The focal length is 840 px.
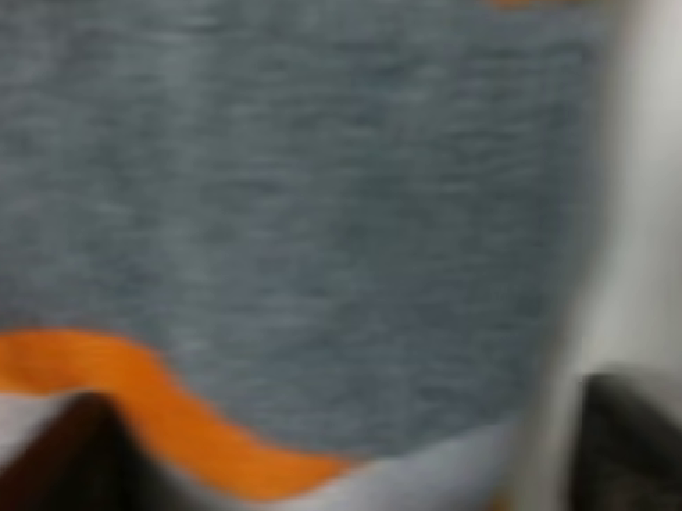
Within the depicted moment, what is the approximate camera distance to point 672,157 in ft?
0.358

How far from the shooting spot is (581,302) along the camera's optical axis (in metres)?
0.116

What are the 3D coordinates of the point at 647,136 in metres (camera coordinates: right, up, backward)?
(0.039, 0.015, -0.108)

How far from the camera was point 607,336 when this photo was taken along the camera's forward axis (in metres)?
0.119

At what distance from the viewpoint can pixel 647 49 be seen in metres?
0.104

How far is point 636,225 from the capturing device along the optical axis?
0.370 feet

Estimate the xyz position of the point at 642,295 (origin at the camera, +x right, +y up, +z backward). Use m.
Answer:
(0.041, -0.005, -0.117)

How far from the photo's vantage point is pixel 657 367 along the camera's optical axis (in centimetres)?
12.1

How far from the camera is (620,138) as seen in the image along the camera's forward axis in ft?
0.354

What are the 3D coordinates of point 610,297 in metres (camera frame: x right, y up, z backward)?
(0.036, -0.006, -0.117)

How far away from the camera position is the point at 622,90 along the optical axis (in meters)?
0.106

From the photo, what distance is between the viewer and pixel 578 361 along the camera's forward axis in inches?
4.72
